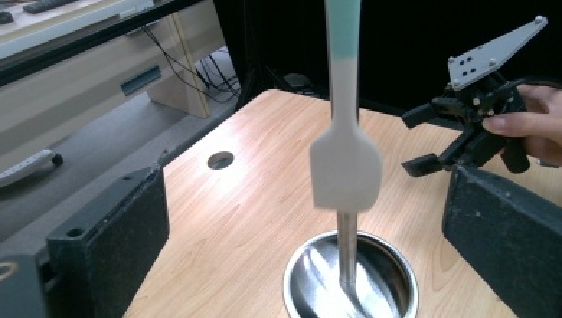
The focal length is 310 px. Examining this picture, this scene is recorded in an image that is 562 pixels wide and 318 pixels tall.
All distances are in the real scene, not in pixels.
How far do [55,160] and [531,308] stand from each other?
2016mm

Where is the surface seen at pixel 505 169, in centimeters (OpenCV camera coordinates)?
(31.3, 1.4, 44.3)

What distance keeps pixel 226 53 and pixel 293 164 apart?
5.821 ft

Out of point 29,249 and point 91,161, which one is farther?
point 91,161

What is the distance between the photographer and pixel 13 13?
124.1cm

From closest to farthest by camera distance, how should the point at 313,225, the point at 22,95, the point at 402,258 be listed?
the point at 402,258 → the point at 313,225 → the point at 22,95

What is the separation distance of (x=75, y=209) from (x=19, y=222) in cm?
26.3

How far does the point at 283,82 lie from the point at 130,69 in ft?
2.391

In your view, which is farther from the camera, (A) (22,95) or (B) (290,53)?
(B) (290,53)

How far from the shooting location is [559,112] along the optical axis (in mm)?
300

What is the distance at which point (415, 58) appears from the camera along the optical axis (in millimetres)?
1293

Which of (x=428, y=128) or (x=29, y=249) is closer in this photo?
(x=428, y=128)

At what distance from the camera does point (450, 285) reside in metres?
0.338

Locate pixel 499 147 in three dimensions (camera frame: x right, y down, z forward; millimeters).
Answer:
(226, -12, 329)

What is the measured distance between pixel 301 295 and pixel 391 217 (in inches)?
6.19

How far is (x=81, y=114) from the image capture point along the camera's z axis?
4.245 feet

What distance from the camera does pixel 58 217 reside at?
4.435 feet

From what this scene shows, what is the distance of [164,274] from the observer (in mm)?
398

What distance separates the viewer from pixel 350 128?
16.3 cm

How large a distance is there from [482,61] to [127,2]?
1395mm

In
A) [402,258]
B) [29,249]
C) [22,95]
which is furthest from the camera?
[29,249]

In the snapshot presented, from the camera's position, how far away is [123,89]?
1407mm

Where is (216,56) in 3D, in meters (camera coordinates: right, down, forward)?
(-0.422, -0.672, 2.045)
